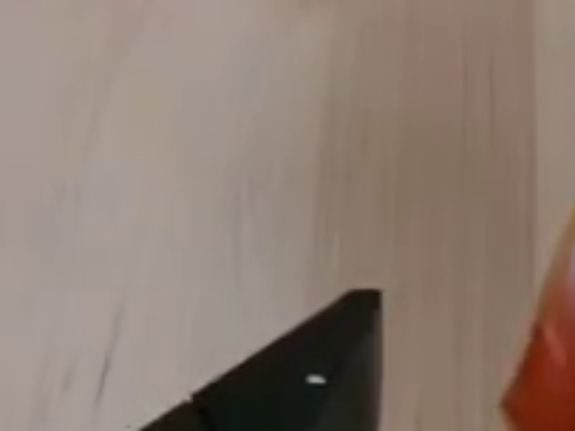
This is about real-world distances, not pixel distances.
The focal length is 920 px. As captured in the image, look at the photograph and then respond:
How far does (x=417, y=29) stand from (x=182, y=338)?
87 mm

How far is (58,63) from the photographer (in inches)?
8.24

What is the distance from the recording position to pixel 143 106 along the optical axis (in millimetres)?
205

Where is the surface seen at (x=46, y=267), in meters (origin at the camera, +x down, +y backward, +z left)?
(0.010, -0.193, 0.046)

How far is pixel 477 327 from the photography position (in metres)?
0.185

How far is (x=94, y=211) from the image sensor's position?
0.197 metres

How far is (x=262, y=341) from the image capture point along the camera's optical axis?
18.6 centimetres

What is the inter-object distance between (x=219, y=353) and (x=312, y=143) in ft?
0.160

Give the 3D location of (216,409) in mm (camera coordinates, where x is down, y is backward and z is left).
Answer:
(16, -77, 5)

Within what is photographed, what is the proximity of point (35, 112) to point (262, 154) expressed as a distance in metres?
0.048

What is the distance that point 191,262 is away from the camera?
0.192m

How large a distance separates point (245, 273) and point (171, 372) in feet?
0.078

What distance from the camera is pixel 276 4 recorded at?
8.41 inches

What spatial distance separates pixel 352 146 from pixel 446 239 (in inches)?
1.14

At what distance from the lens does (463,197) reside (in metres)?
0.195

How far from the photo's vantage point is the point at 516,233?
191 mm

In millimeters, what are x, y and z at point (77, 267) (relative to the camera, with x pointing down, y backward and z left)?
(10, -193, 40)

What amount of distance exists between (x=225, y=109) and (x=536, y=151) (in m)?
0.069
